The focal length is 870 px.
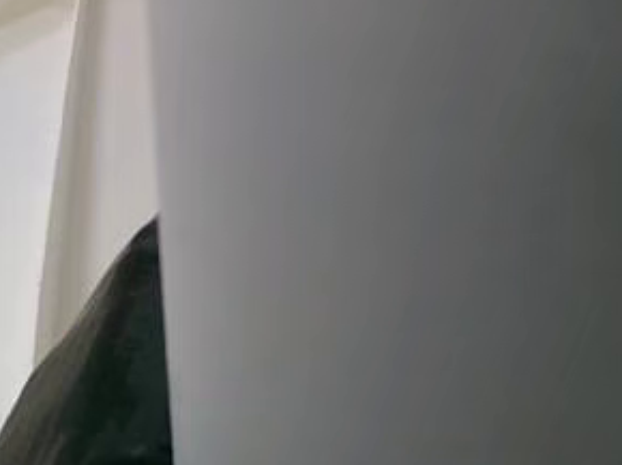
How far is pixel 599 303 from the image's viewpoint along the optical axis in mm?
52

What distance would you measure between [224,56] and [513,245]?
0.067 feet

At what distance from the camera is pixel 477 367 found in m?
0.054

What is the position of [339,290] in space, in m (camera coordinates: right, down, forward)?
(0.002, 0.003, 0.054)

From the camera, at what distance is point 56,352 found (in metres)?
0.071

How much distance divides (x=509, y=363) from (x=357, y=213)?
13 millimetres

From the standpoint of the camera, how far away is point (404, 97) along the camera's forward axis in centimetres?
4.8

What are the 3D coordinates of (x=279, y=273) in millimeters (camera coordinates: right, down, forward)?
(-2, 2, 55)

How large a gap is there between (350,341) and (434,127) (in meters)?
0.015

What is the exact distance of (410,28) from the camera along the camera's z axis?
0.046 metres

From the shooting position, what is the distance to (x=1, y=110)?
1.081 feet

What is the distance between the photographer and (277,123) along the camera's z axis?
51 millimetres

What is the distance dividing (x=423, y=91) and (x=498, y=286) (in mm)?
13

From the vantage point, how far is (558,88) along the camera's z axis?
0.046 m

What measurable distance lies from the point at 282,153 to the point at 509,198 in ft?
0.044

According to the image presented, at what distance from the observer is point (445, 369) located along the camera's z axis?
0.055m

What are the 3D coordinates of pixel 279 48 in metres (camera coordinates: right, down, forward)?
(-0.002, -0.011, 0.049)
